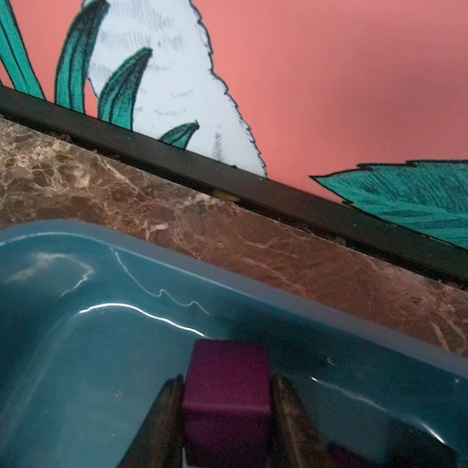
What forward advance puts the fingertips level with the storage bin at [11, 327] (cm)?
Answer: 2.5 cm forward.
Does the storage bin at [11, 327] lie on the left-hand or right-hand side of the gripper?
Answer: Left, judging by the image.
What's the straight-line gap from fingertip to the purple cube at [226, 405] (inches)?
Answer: The fingertips are 0.7 in from the purple cube at [226, 405].
